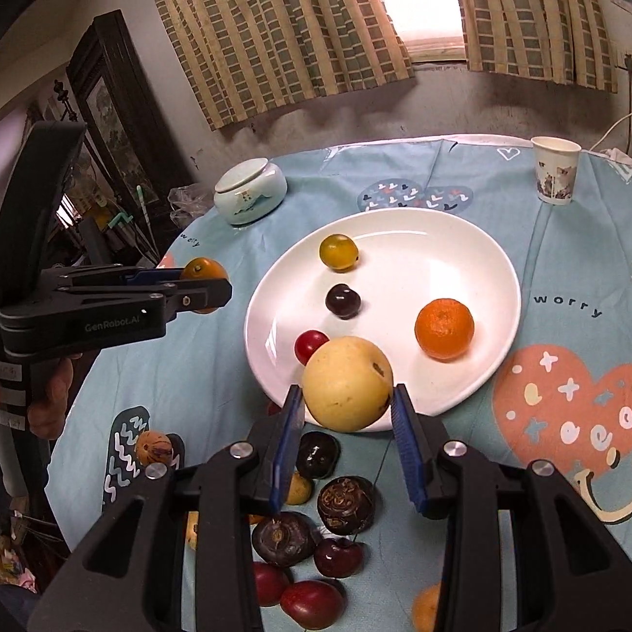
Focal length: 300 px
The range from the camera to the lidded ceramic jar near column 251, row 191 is 0.44 m.
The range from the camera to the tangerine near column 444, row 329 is 0.21 m.
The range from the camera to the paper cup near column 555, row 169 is 0.27 m.
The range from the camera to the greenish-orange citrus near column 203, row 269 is 0.18 m.
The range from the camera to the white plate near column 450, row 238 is 0.29 m.
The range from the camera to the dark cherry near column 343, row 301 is 0.27 m.
